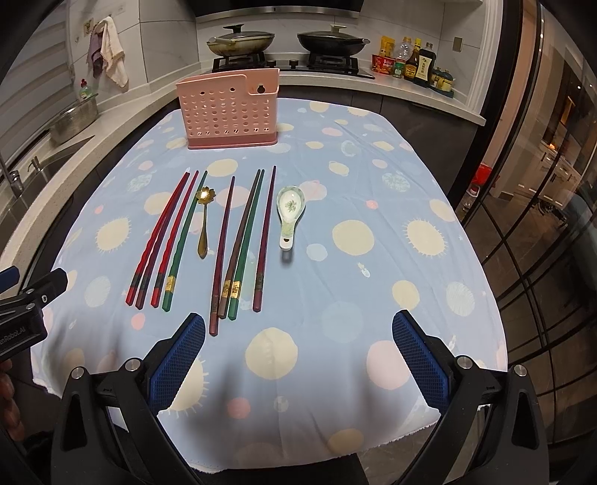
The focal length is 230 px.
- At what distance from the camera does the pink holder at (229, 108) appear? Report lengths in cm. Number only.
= 33.7
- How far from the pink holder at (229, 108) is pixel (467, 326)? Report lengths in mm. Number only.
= 479
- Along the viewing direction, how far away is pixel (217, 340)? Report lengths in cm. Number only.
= 18.9
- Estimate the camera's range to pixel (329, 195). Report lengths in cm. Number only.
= 31.7
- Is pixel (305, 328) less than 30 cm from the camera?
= yes
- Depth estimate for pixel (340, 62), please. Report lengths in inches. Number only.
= 31.3
